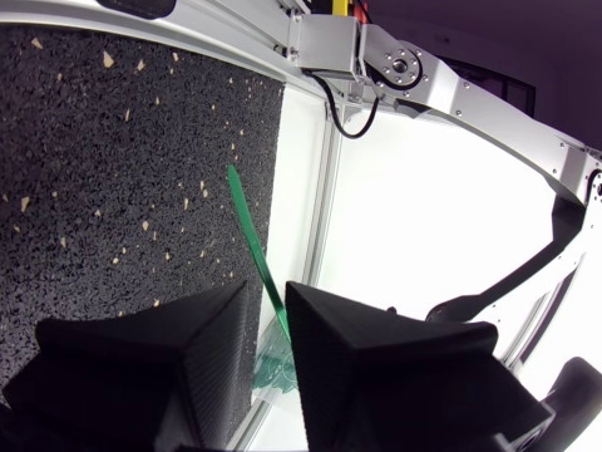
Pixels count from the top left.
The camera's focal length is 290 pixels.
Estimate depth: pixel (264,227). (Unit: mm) 337
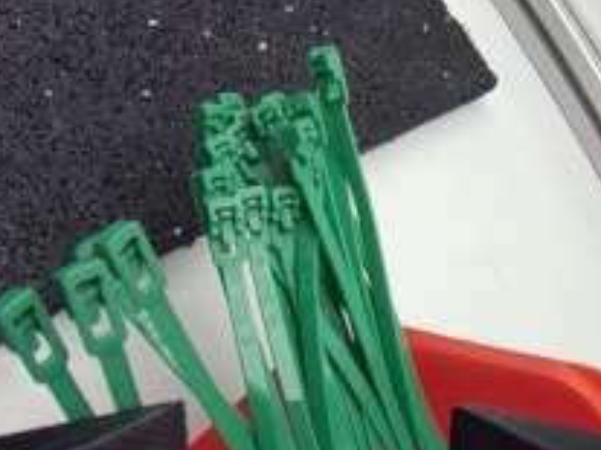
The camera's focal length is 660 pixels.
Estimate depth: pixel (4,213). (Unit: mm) 190
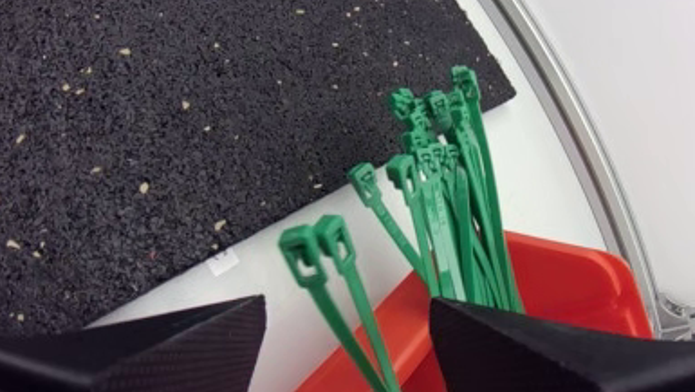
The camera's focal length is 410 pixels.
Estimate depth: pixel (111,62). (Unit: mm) 168
